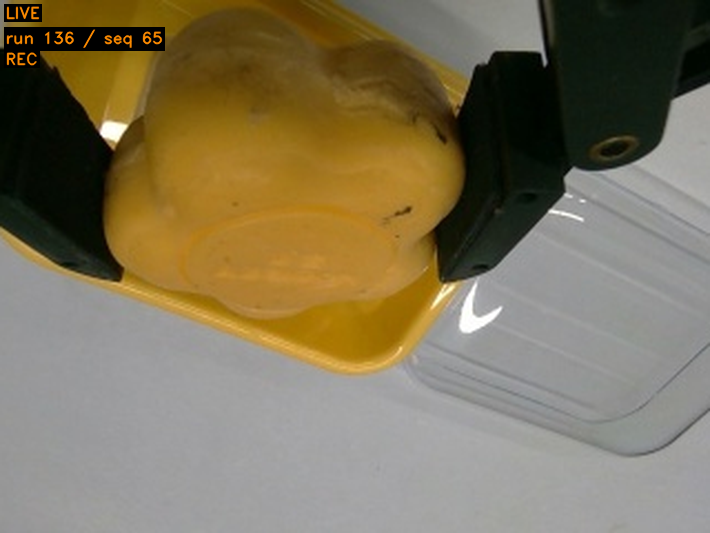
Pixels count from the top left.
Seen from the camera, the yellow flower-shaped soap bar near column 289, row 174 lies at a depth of 0.067 m.
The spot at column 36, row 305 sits 0.174 m from the camera.
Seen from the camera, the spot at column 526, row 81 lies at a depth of 0.071 m.
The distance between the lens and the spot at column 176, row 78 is 0.063 m.
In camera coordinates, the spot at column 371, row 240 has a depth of 0.079 m.
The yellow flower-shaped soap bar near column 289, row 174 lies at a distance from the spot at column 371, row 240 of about 0.019 m.
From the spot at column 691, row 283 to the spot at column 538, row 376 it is 0.069 m.
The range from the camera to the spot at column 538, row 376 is 0.214 m.
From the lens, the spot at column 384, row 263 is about 0.084 m away.
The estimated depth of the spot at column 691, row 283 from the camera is 0.197 m.
